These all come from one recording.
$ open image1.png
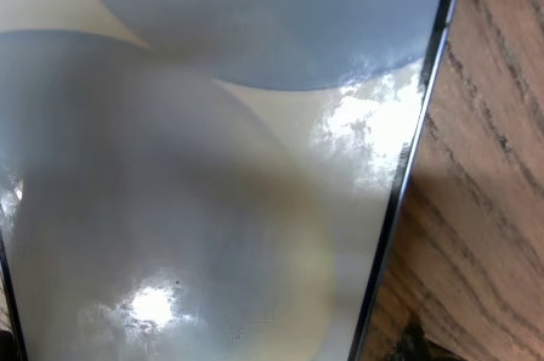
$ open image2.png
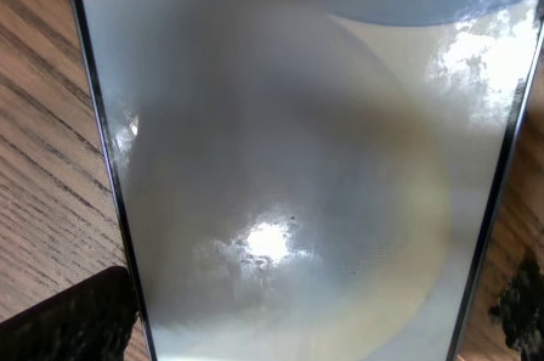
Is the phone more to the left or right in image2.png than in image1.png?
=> right
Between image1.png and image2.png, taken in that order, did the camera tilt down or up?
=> down
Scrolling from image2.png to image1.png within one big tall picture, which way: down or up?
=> up
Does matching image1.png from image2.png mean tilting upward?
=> yes
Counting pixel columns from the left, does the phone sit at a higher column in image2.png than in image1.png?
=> yes
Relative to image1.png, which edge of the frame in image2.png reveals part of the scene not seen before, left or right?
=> left
